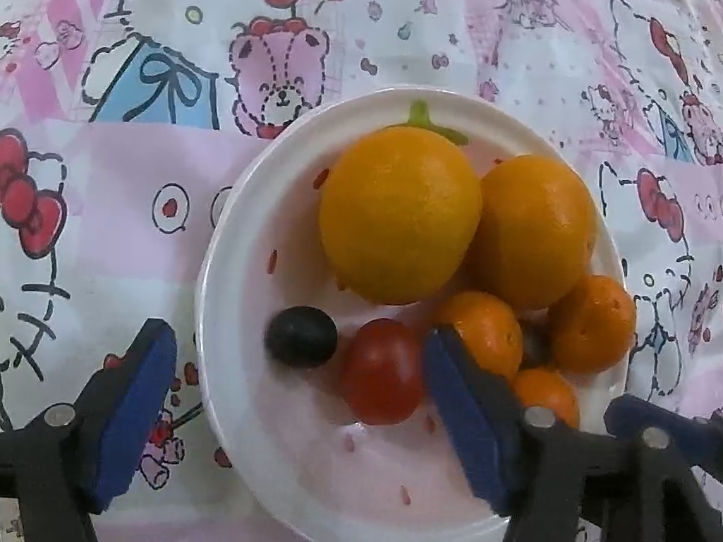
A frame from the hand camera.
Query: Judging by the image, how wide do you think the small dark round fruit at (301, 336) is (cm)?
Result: ~2.6 centimetres.
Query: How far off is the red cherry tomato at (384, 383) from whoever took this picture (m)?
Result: ~0.139 metres.
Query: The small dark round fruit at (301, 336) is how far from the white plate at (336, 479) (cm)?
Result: ~5.8 centimetres.
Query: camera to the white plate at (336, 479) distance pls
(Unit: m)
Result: ~0.140 metres.
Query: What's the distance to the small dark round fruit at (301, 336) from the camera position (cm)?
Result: ~14.6 centimetres.
